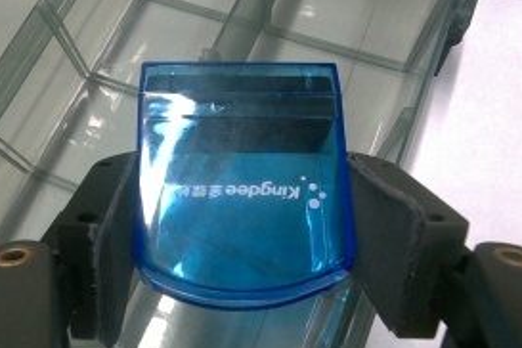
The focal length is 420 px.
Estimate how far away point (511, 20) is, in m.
0.174
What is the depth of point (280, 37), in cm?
17.7
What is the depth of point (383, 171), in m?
0.097
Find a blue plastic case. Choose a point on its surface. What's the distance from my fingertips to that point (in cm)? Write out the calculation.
Where the fingertips would meet: at (230, 204), depth ~ 10.8 cm
Blue plastic case: at (247, 243), depth ~ 9.7 cm
Forward = object depth - fingertip depth = 9.7 - 10.8 = -1.1 cm
Right of the fingertips ~ 0.4 cm
Down from the fingertips ~ 1.0 cm
Total distance = sqrt(forward**2 + right**2 + down**2) = sqrt((-1.1)**2 + 0.4**2 + 1.0**2) = 1.5 cm
